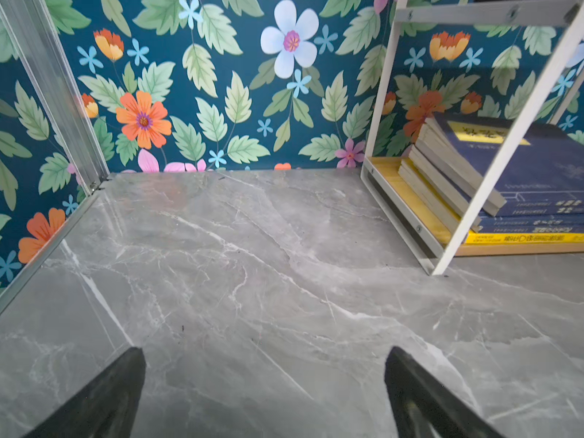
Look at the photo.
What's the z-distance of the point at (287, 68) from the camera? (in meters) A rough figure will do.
0.39 m.

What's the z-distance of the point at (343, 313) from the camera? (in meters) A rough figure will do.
0.23 m.

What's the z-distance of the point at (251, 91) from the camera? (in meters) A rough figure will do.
0.40 m.

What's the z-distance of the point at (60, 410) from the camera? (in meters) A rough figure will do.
0.06 m.

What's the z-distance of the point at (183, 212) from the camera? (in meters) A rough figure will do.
0.32 m.

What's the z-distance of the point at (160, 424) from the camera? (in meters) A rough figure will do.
0.15 m.

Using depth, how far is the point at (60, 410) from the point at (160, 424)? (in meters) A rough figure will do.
0.12 m.

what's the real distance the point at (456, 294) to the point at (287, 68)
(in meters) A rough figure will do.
0.36 m.

